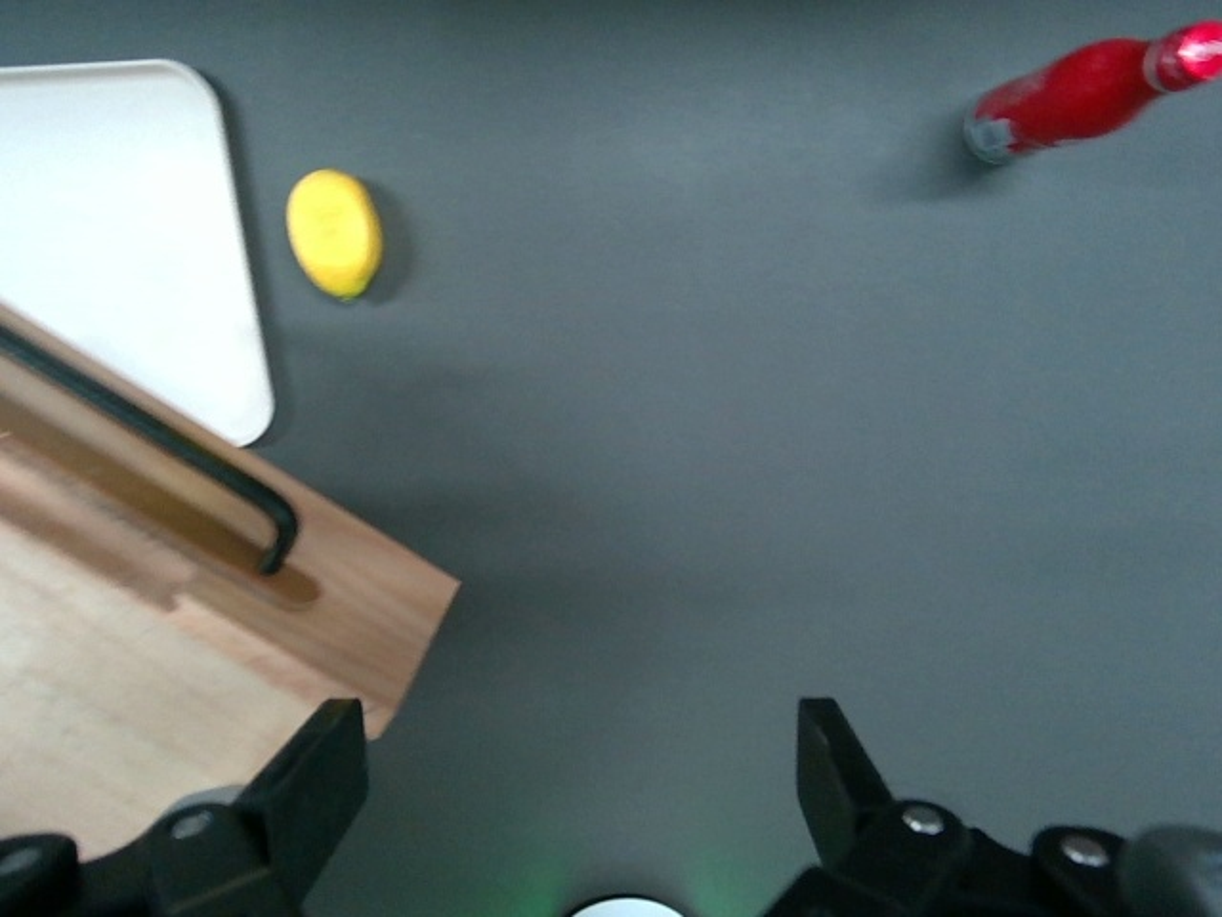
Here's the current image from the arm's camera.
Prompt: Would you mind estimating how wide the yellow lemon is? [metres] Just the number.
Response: 0.061

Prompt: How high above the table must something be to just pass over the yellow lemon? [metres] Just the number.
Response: 0.039

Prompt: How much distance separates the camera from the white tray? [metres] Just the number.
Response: 0.524

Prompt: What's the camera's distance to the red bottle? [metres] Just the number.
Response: 0.401

